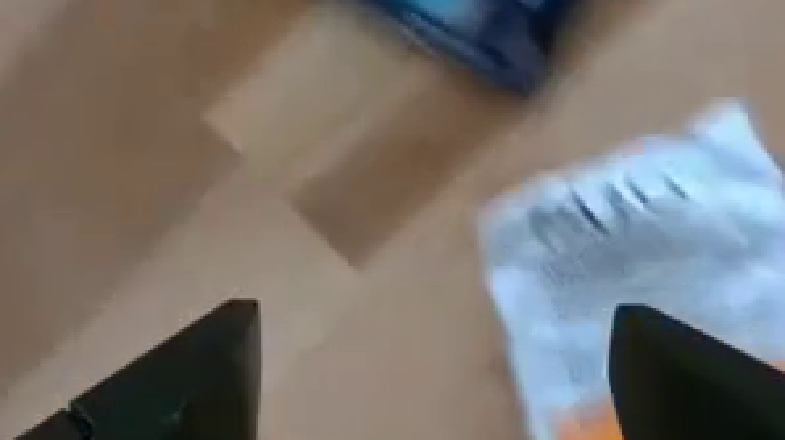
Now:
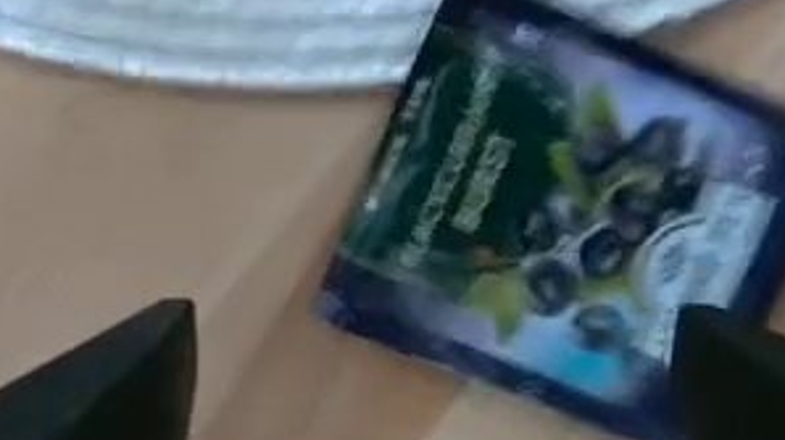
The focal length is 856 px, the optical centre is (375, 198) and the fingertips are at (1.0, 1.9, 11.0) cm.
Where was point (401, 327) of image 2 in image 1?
out of view
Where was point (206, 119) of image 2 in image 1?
out of view
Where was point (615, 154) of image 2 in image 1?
out of view
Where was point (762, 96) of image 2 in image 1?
out of view
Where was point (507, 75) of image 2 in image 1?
out of view
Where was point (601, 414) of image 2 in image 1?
[445, 39]
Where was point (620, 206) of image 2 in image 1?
out of view
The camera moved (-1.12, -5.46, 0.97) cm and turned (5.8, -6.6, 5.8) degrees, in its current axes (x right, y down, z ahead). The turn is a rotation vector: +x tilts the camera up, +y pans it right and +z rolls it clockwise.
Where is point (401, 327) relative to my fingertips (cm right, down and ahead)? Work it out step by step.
Same point in image 1: out of view, so can't triangulate
Depth by eye: about 14.9 cm
Right of the camera = (x - centre x) * depth / focal length = (401 - 375) * 14.9 / 856 = 0.5 cm
Down from the camera = (y - centre y) * depth / focal length = (327 - 198) * 14.9 / 856 = 2.2 cm
Offset = (right, down, depth) - fingertips = (0.5, 2.2, 14.9) - (1.0, 1.9, 11.0) = (-0.5, 0.3, 3.9) cm
Would closing now pinch that exact spot? no
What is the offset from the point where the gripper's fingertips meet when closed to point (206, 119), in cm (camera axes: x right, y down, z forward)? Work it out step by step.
Same point in image 1: out of view, so can't triangulate
Depth by eye: about 14.5 cm
Right of the camera = (x - centre x) * depth / focal length = (206 - 375) * 14.5 / 856 = -2.9 cm
Down from the camera = (y - centre y) * depth / focal length = (119 - 198) * 14.5 / 856 = -1.3 cm
Offset = (right, down, depth) - fingertips = (-2.9, -1.3, 14.5) - (1.0, 1.9, 11.0) = (-3.9, -3.2, 3.5) cm
Would closing now pinch that exact spot? no
